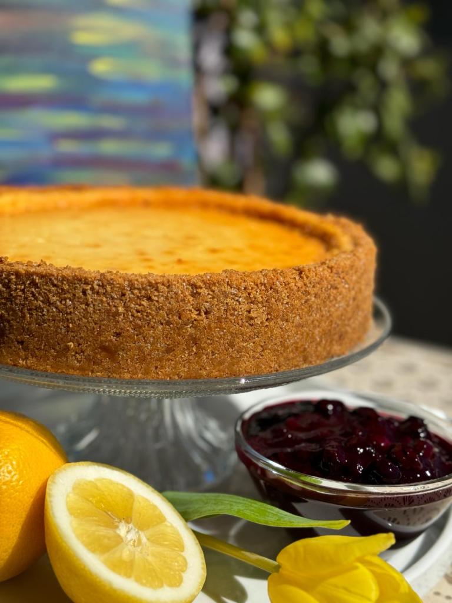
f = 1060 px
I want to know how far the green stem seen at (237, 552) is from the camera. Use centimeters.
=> 42.5 centimeters
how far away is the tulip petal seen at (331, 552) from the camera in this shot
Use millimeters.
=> 387 millimeters
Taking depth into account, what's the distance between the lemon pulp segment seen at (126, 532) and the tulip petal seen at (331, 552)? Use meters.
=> 0.077 meters
